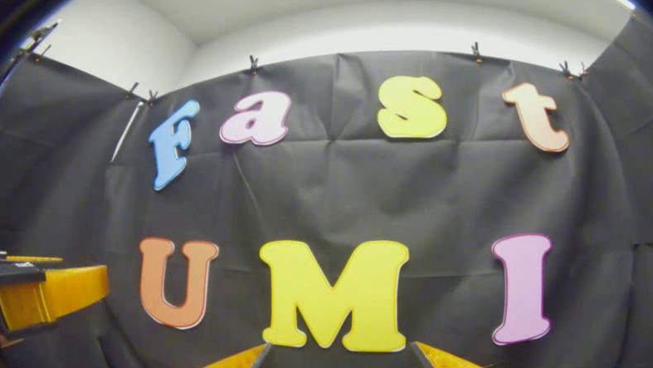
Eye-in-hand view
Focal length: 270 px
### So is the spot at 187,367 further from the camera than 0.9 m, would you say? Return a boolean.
false

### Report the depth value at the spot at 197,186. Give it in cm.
77.7 cm

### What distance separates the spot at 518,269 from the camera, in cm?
50.5 cm

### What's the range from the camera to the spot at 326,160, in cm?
73.4 cm

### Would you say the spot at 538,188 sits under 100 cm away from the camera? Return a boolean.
true

